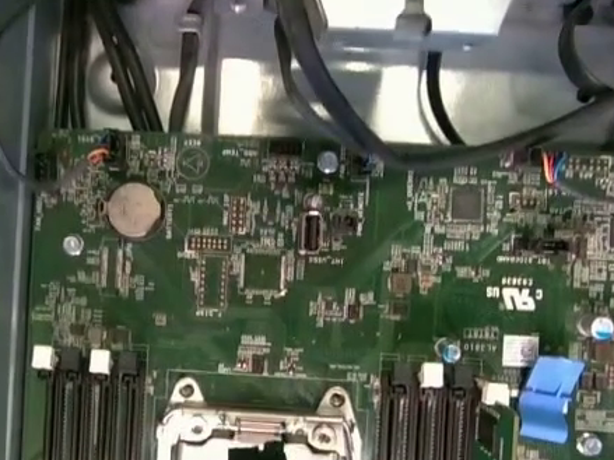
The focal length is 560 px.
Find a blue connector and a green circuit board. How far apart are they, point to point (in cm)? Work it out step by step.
Blue connector: at (544, 401), depth ≈ 19.9 cm
Green circuit board: at (272, 271), depth ≈ 20.7 cm
Gap across the image ≈ 10.9 cm
Depth gap = 20.7 − 19.9 = 0.8 cm
Total distance = √(gap across the image² + depth gap²) = √(10.9² + 0.8²) = 10.9 cm
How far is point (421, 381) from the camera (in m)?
0.189
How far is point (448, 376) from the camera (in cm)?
19.2
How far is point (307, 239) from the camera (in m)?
0.195
